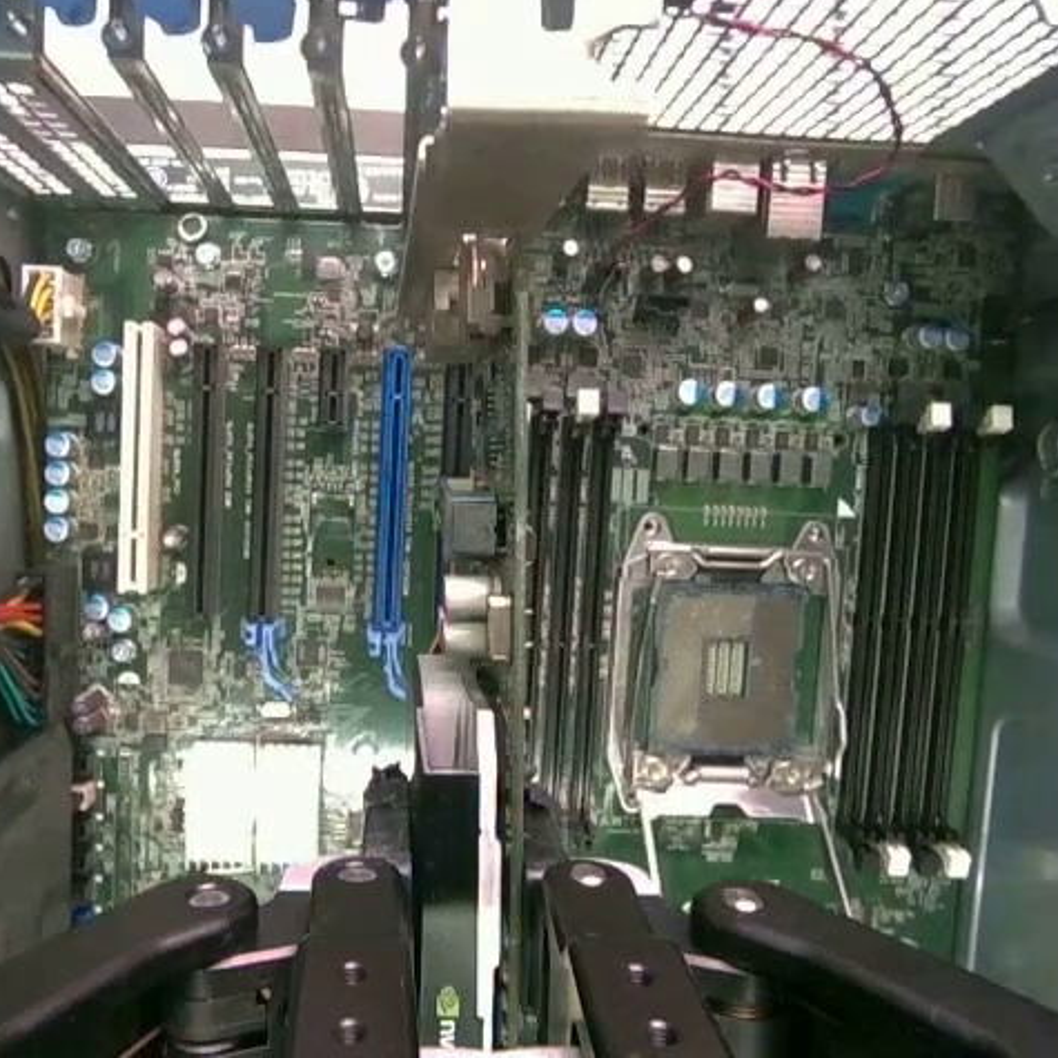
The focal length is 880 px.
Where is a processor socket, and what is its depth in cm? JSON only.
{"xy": [716, 660], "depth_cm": 29.9}
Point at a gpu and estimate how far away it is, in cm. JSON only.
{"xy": [464, 878], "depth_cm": 11.9}
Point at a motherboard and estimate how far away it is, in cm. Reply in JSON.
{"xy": [774, 277], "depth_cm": 29.0}
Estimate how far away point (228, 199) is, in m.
0.273
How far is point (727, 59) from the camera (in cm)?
20.7
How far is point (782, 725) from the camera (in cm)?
29.9
